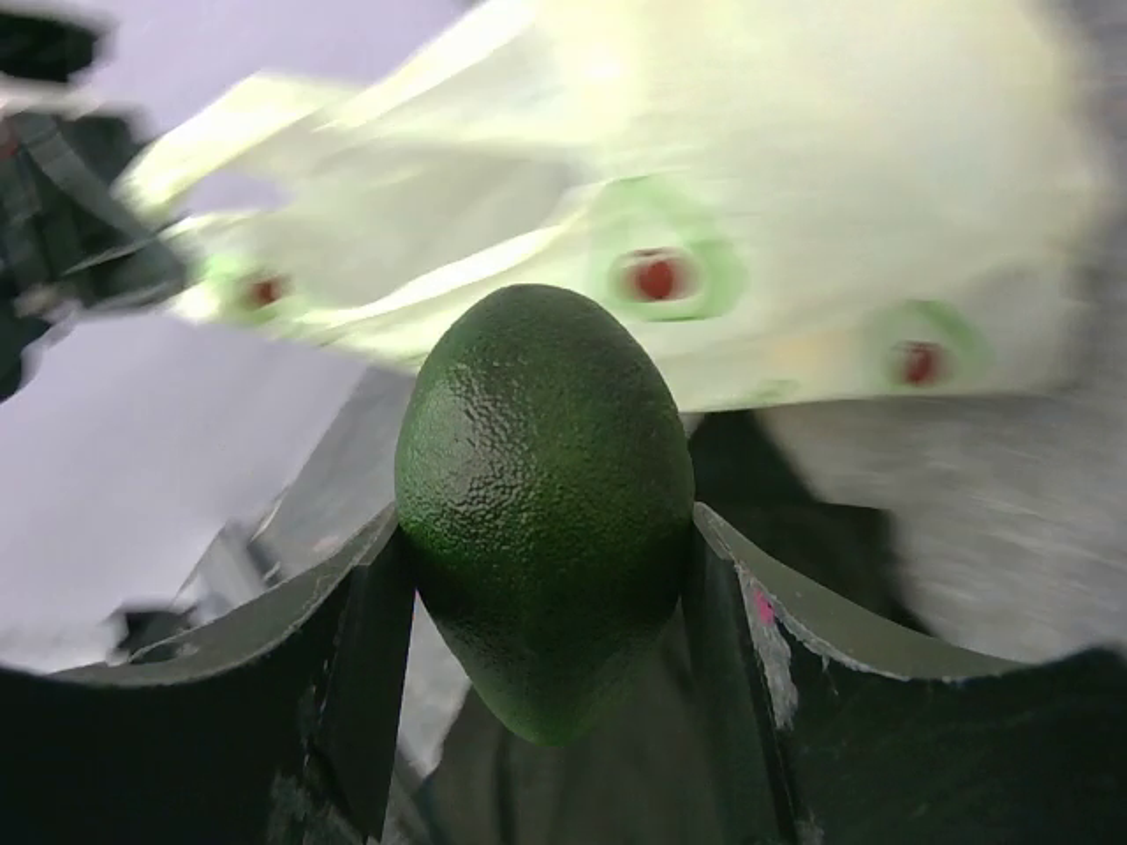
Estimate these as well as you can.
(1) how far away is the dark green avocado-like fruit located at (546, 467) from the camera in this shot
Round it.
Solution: About 4 inches from the camera.
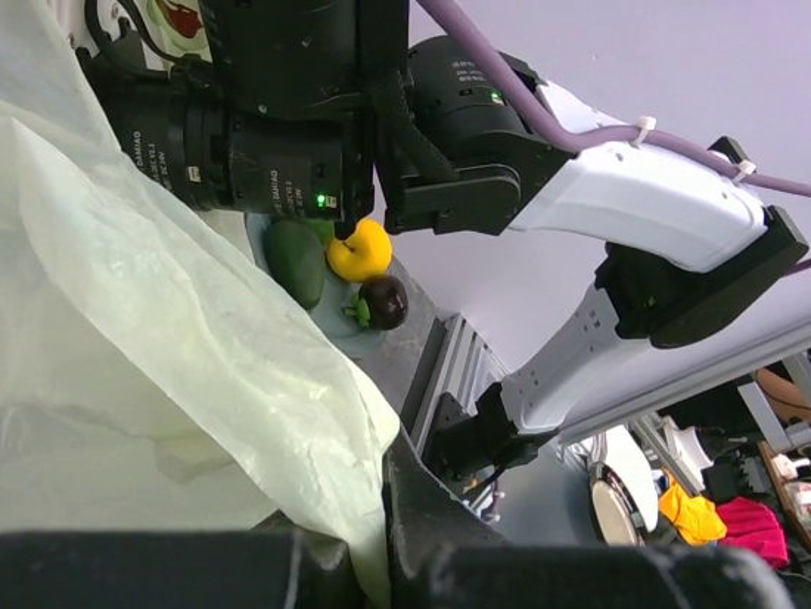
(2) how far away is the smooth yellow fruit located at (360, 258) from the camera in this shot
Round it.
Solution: About 27 inches from the camera.
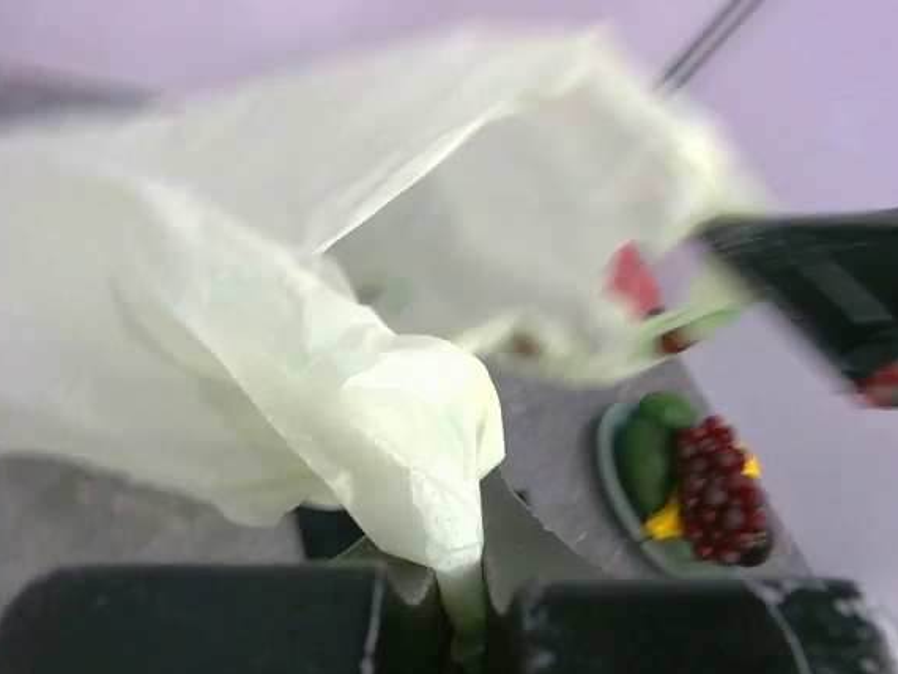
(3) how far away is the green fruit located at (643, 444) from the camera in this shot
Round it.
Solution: About 25 inches from the camera.
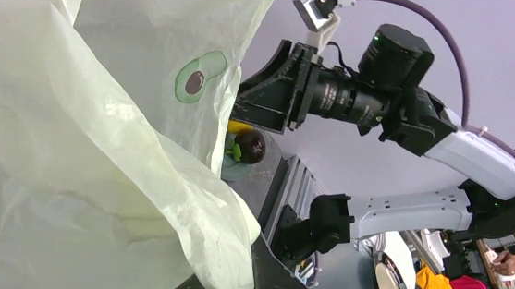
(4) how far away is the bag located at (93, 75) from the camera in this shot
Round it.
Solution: About 3 inches from the camera.
